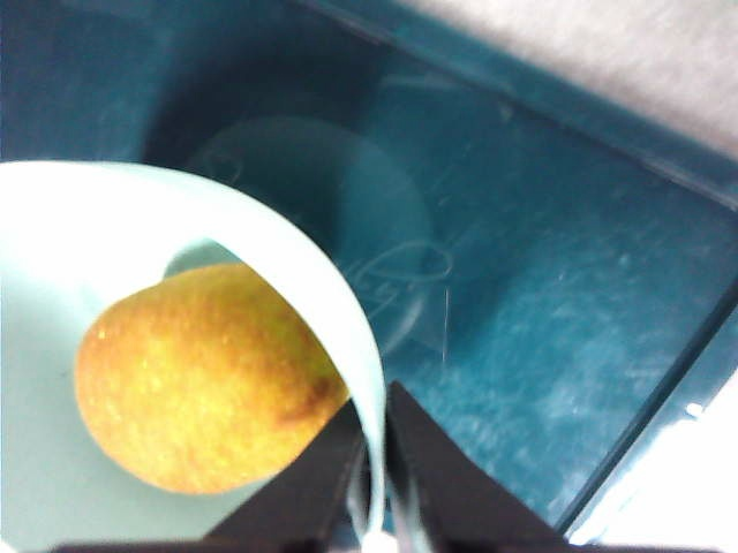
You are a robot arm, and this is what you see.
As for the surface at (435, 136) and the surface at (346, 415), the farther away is the surface at (435, 136).
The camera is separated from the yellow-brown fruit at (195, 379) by 0.12 metres.
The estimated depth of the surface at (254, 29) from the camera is 0.15 metres.
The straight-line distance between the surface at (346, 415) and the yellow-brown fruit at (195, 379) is 0.04 metres.
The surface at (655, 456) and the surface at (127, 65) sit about 0.21 metres from each other.
